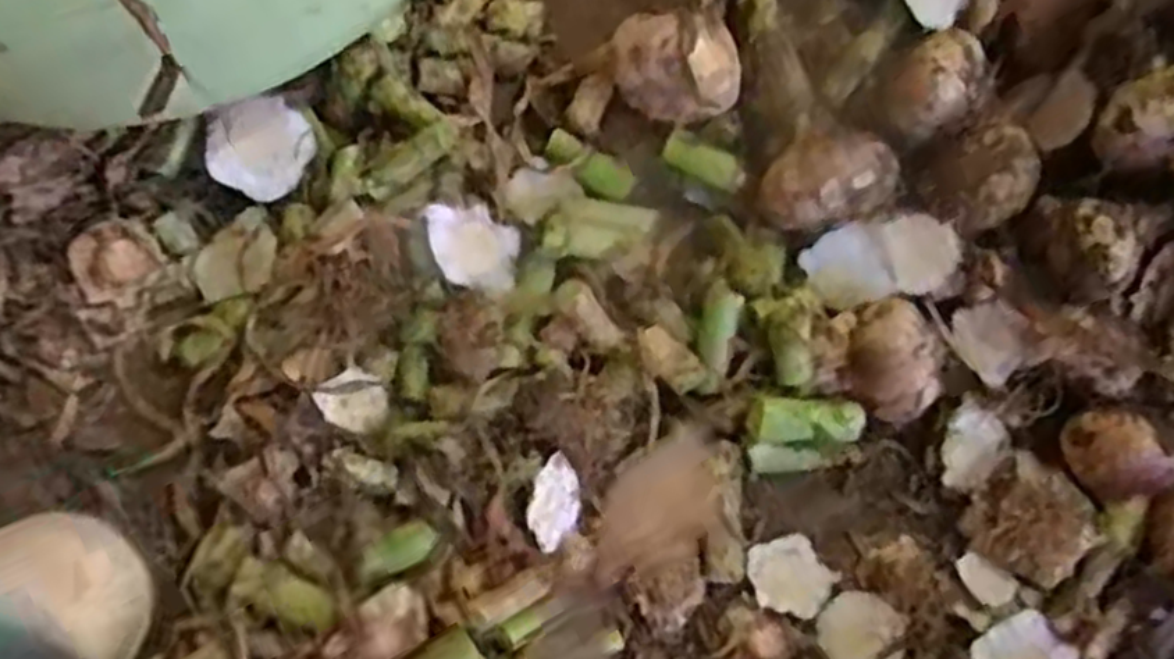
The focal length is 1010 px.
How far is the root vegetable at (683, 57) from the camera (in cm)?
50.0
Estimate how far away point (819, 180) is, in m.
0.468
